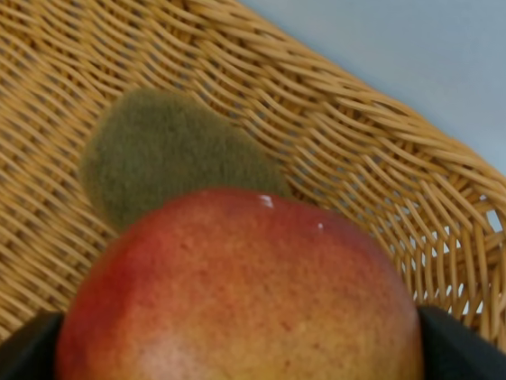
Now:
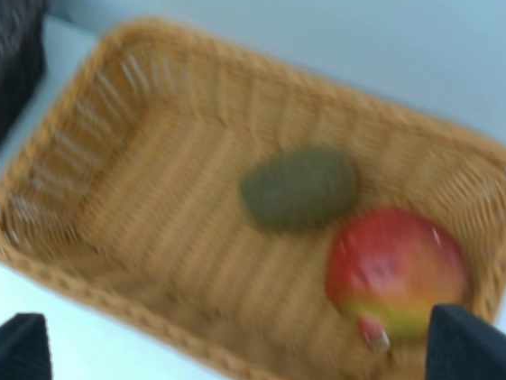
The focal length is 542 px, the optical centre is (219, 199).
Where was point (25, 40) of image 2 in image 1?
out of view
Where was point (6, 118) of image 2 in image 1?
out of view
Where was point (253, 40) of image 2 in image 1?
out of view
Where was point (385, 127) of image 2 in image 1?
[306, 95]
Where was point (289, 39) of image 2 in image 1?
out of view
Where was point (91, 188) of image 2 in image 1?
out of view
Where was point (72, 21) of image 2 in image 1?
out of view
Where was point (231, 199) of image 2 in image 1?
[20, 176]
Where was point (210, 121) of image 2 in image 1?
[12, 31]
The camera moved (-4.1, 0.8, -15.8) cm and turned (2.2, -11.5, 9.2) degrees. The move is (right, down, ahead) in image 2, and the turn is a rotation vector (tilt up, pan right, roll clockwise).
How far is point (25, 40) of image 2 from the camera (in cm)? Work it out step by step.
In image 1: out of view, so can't triangulate
Estimated depth ≈ 35.3 cm
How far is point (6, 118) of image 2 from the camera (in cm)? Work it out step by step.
In image 1: out of view, so can't triangulate
Estimated depth ≈ 40.7 cm
